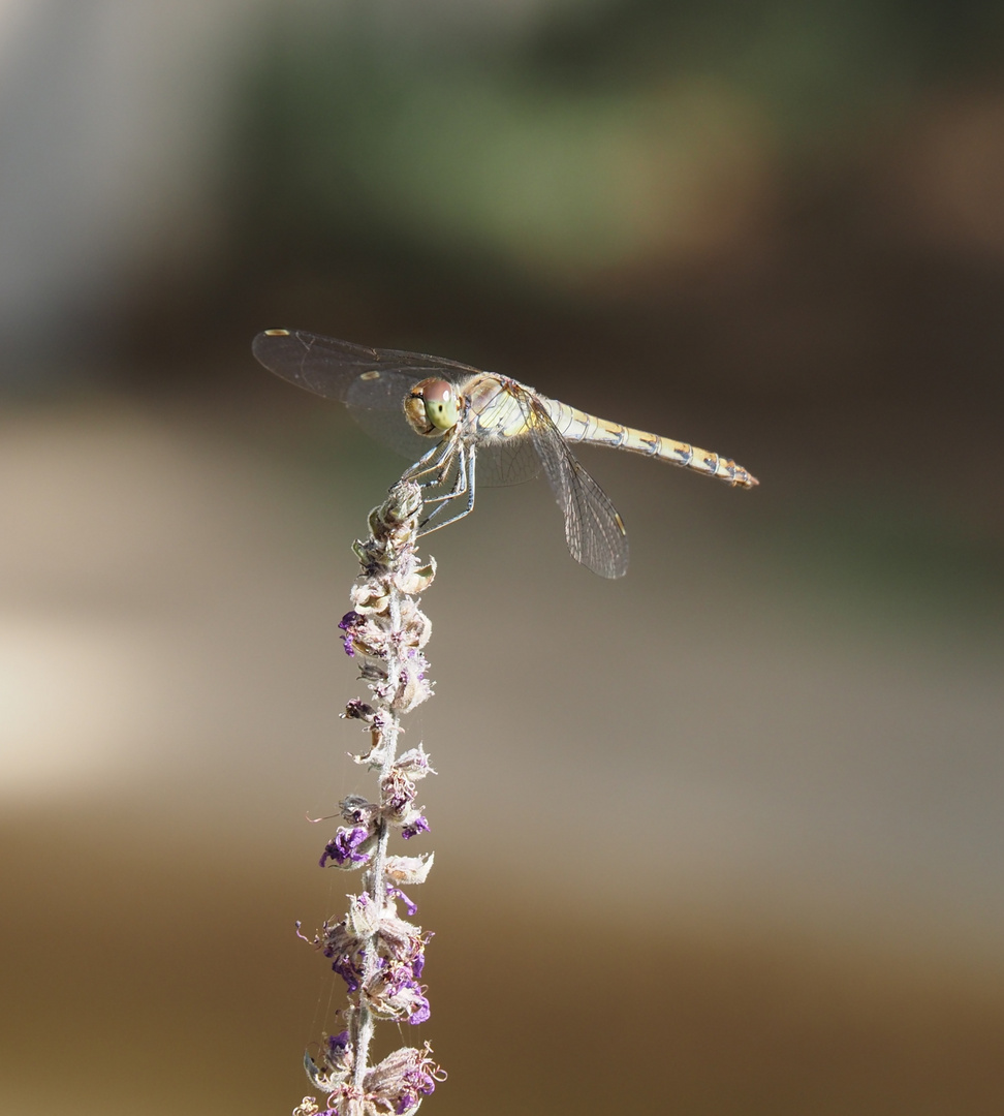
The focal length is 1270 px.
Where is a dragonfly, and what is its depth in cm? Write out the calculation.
Pixel: (479, 432)
Edges: (252, 347), (752, 486)
Size in pixels = √((752 − 252)² + (486 − 347)²) = 519 px
Physical size ≈ 4.8 cm
Depth = focal length × physical size ÷ size in pixels = 1270 × 4.8 ÷ 519 = 11.7 cm
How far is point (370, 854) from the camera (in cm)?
6.9
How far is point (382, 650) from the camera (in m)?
0.07
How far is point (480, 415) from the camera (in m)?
0.11
